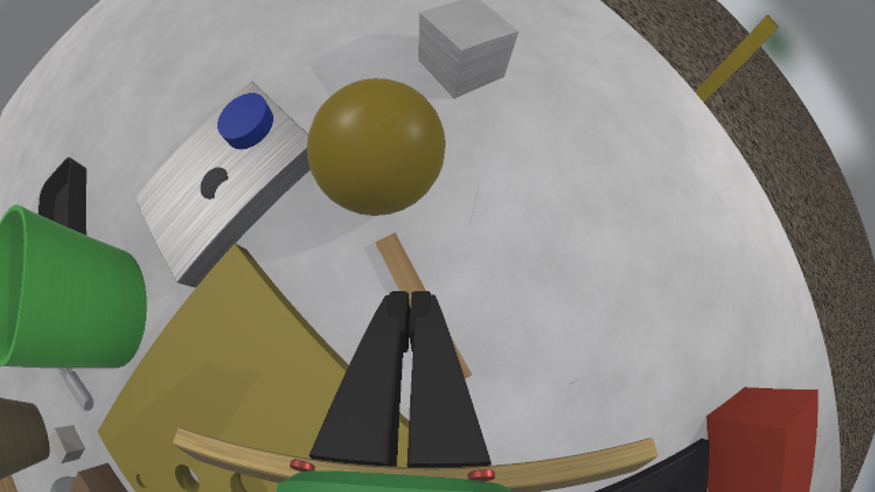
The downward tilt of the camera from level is 75 degrees.
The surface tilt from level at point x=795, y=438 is 0 degrees.
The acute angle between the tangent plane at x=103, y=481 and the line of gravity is 0 degrees.
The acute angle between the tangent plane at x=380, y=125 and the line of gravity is 69 degrees.
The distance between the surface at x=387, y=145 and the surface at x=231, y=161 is 11 centimeters.
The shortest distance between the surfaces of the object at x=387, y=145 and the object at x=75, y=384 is 25 centimeters.
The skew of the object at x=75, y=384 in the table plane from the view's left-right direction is 27 degrees.
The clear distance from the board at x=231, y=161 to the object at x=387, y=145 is 1 centimeter.
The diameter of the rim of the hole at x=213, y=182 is 2 centimeters.
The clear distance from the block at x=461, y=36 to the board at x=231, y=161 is 9 centimeters.
